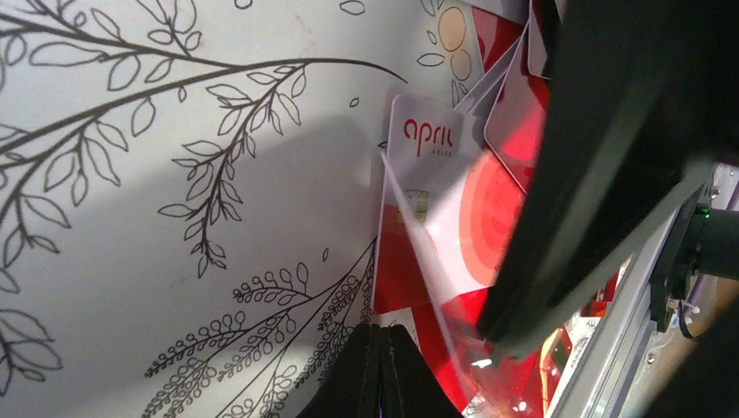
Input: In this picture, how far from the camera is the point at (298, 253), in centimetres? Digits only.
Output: 8.1
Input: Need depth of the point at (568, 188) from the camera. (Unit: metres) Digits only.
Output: 0.064
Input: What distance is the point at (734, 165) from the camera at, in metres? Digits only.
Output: 0.095
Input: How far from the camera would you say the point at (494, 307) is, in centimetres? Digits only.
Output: 7.2
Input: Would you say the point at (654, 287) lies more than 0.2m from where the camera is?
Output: Yep.
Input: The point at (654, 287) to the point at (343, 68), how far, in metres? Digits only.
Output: 0.346
